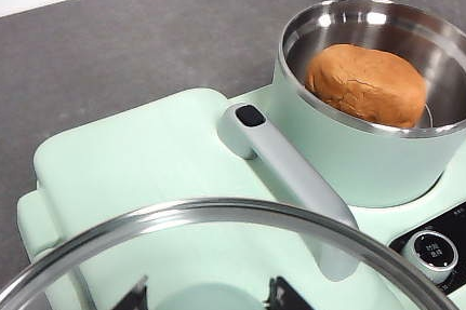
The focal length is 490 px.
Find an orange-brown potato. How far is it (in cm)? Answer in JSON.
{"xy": [365, 84], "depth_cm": 35.7}
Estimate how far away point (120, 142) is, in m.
0.377
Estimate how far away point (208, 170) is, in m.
0.361
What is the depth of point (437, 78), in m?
0.409
